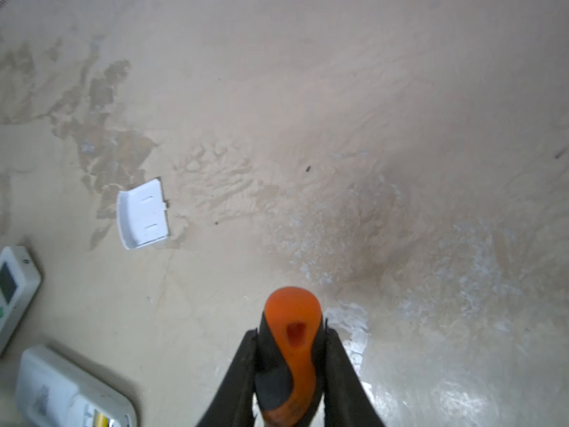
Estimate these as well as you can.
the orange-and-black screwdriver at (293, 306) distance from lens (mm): 84
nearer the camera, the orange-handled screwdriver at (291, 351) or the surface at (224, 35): orange-handled screwdriver at (291, 351)
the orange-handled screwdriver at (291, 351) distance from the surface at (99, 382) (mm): 236
